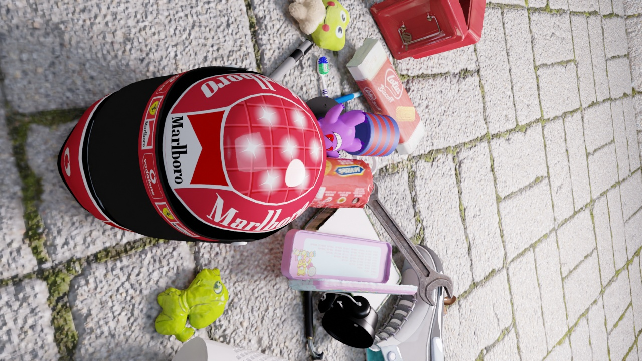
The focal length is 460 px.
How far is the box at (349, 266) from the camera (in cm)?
68.7
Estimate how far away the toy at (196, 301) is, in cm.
59.2
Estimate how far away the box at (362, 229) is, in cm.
78.1
